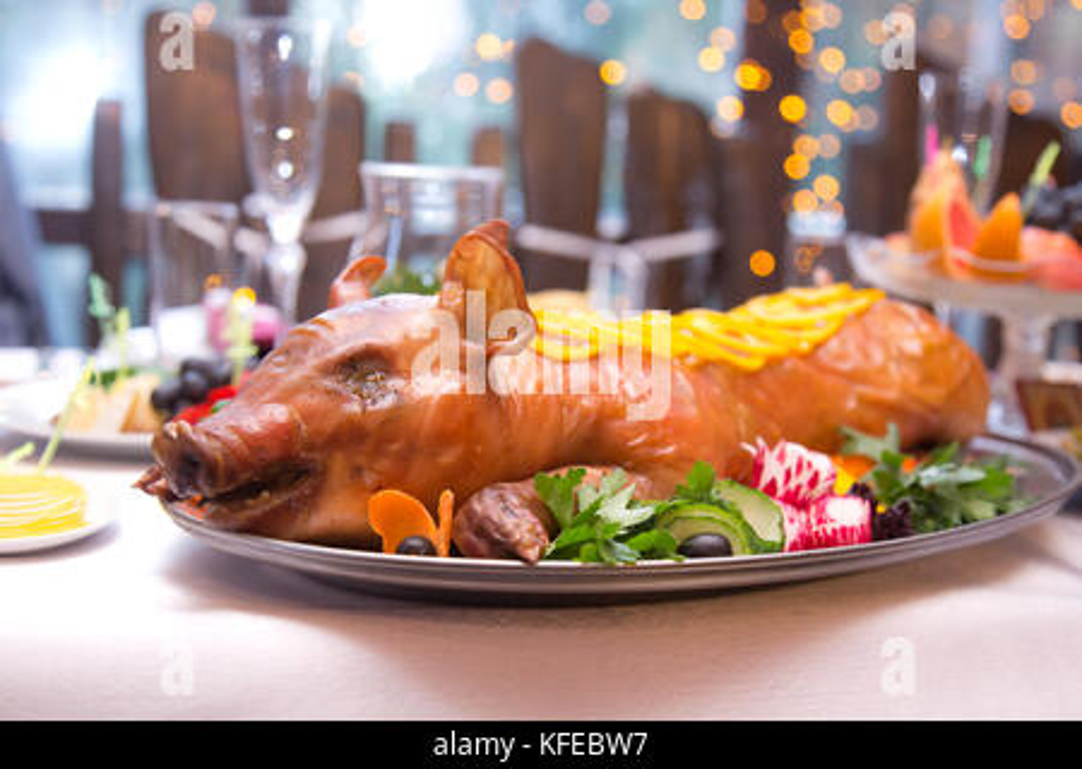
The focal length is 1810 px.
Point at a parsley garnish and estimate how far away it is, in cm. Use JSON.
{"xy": [936, 481], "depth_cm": 90.6}
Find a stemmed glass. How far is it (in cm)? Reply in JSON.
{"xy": [284, 135], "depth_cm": 126.2}
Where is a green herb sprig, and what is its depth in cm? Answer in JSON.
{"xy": [602, 520], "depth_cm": 79.9}
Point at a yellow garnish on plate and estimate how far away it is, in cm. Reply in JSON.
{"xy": [710, 328], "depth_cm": 98.1}
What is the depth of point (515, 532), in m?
0.777
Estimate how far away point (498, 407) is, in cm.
82.7
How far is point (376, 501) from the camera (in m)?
0.798
